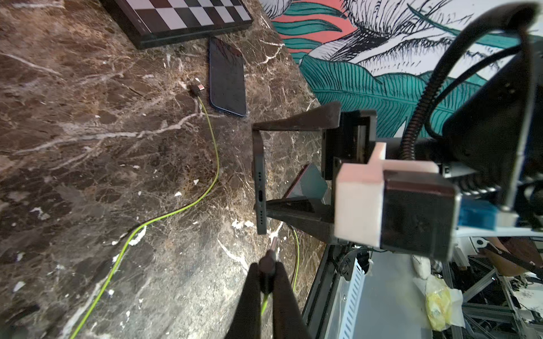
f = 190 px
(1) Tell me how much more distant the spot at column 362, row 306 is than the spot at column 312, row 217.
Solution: Roughly 9.1 in
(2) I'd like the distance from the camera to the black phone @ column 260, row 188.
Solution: Roughly 5.2 in
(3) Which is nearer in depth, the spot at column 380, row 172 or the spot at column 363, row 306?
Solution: The spot at column 380, row 172
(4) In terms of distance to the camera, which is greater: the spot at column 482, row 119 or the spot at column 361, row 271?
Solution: The spot at column 361, row 271
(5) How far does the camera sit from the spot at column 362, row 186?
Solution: Roughly 3.4 in
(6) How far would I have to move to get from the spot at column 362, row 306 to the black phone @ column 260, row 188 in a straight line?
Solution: Roughly 17.0 in
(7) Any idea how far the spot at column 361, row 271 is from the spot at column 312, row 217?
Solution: Roughly 15.0 in
